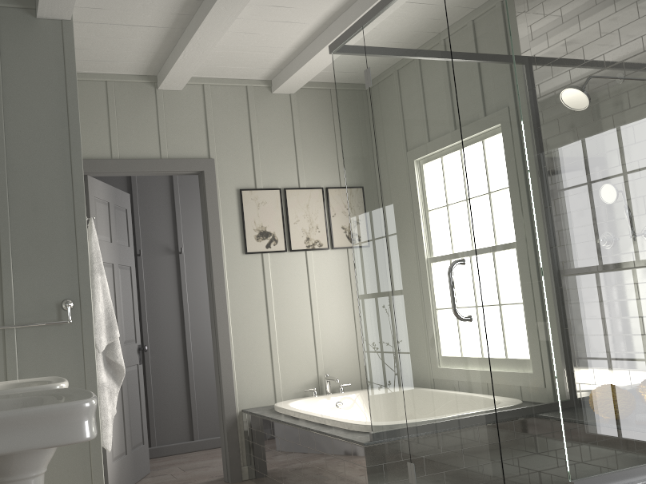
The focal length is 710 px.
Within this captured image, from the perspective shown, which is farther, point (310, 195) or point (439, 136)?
point (310, 195)

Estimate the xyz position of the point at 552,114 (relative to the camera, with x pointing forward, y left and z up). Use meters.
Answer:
(2.37, -0.75, 0.42)

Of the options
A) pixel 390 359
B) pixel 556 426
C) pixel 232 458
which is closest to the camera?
pixel 556 426

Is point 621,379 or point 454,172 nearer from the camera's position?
point 621,379

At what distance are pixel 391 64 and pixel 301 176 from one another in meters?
2.24

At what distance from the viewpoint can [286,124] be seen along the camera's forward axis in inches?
204

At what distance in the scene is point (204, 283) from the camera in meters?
6.09

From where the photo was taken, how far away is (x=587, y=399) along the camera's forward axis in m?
2.28

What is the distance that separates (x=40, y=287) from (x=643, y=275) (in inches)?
102

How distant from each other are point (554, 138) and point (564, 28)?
0.39 meters

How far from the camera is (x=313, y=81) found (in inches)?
209

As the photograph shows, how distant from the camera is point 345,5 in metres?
4.04

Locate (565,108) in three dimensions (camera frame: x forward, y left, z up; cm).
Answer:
(240, -80, 44)

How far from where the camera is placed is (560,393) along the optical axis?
2.23 metres

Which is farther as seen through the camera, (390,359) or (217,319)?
(217,319)

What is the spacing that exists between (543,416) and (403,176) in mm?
1107

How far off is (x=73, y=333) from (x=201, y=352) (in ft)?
8.79

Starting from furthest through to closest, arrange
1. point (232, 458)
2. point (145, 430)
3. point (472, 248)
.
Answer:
point (145, 430), point (232, 458), point (472, 248)

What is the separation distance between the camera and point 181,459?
5.56 m

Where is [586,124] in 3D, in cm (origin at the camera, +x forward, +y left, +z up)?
(243, -87, 39)

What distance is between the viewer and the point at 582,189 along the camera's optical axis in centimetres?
238

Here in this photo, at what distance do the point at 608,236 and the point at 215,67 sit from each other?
3107 millimetres

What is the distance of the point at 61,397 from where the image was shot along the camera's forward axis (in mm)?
2175
